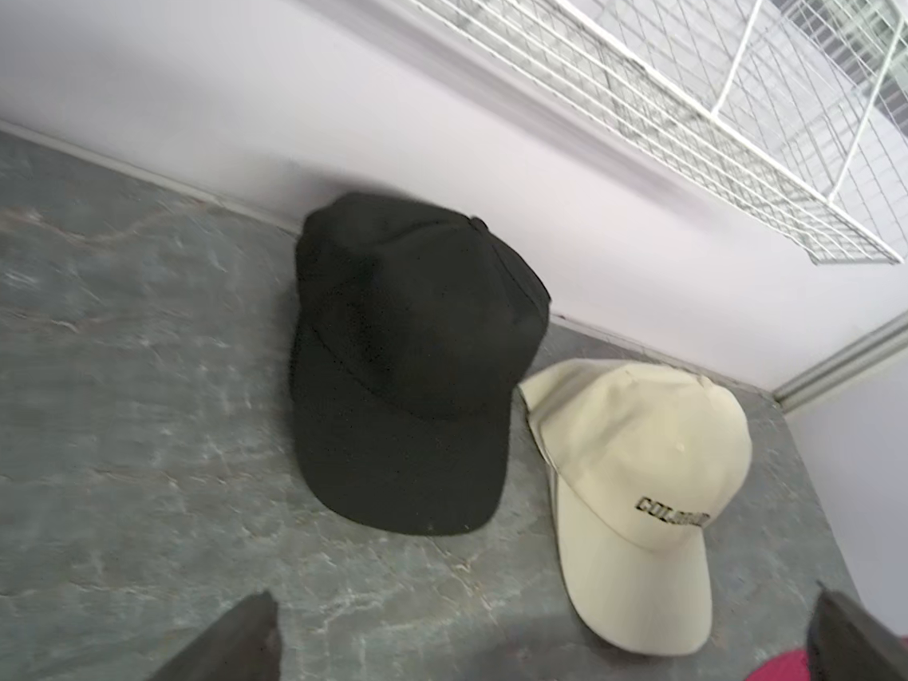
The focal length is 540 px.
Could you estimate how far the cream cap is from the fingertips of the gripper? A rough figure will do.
15 in

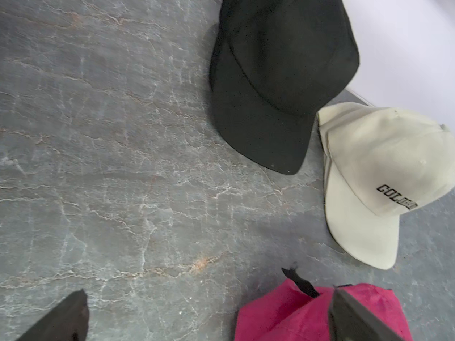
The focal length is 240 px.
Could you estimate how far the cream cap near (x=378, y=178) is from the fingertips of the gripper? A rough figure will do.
14 in

